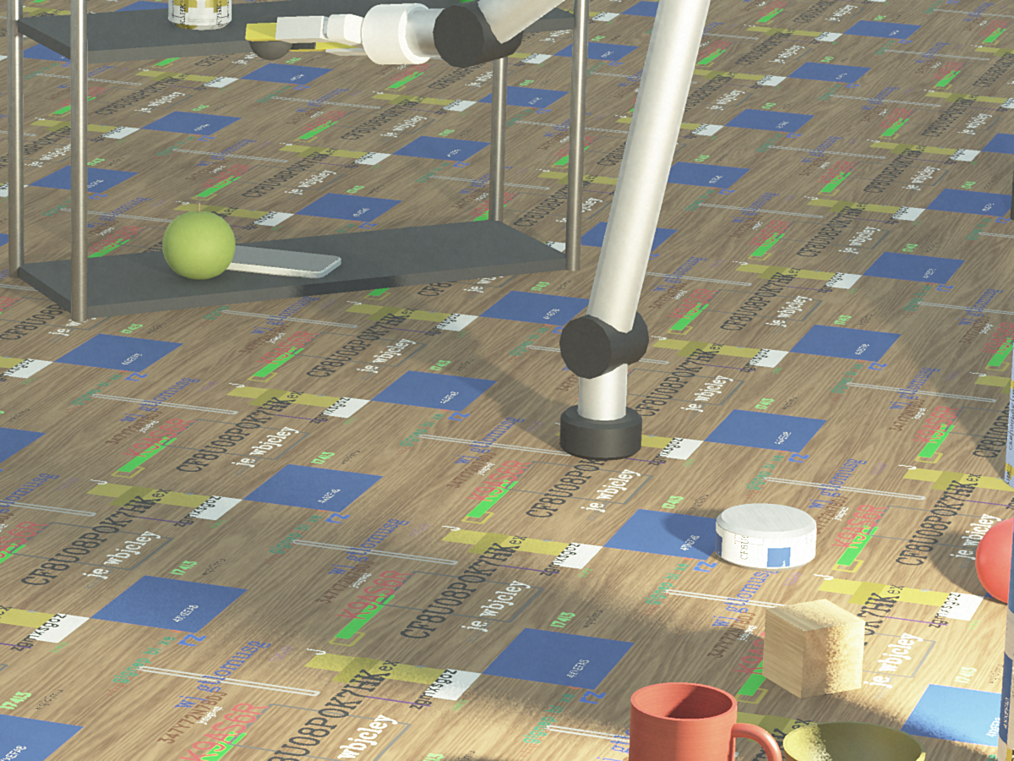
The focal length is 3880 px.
closer to camera: the surface at 564,418 or the cube located at 813,648?
Answer: cube located at 813,648
Which one's nearer, the can located at 765,537 or the surface at 552,288?
Answer: can located at 765,537
Would the surface at 491,31 be more than 2 m from the camera in this shot? (yes/no)
Answer: Yes.
What depth would a depth sensor at the camera report for the surface at 675,734? In m, please.
Answer: 2.71
